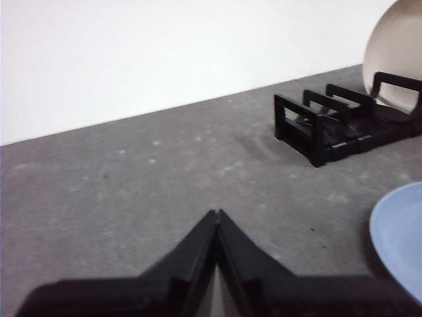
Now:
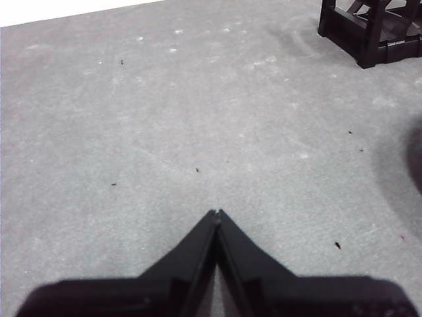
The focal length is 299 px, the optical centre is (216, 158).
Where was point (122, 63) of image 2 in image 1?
[106, 177]
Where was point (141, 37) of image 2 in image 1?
[123, 151]
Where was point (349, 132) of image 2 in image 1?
[312, 229]
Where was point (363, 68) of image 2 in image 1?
[316, 167]
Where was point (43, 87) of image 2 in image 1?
[30, 207]
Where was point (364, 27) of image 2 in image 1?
[310, 134]
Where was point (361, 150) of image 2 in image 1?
[324, 246]
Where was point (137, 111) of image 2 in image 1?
[121, 224]
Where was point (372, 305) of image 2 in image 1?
on the gripper
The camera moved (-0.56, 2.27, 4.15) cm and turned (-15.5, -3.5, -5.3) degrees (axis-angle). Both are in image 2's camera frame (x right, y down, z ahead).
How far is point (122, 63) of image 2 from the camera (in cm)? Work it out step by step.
Match in image 1: (106, 177)
Lens distortion: small
With the camera's turn undone = (106, 177) rotated by (15.5, 3.5, 5.3) degrees = (127, 86)
Disparity in y = 86 - 63 = 23 px
Pixels from centre = 86 - 158 = -72 px
Depth = (focal length · move down - pixels from centre · move ahead) / disparity = (299 · 2.27 - (-72) · 4.15) / 23 = (678.73 - (-298.8)) / 23 = 977.53 / 23 = 42.5 cm
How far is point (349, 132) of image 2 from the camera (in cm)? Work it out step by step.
Match in image 1: (312, 229)
Lens distortion: small
With the camera's turn undone = (312, 229) rotated by (15.5, 3.5, 5.3) degrees = (326, 157)
Disparity in y = 157 - 132 = 25 px
Pixels from centre = 157 - 158 = -1 px
Depth = (focal length · move down - pixels from centre · move ahead) / disparity = (299 · 2.27 - (-1) · 4.15) / 25 = (678.73 - (-4.15)) / 25 = 682.88 / 25 = 27.3 cm
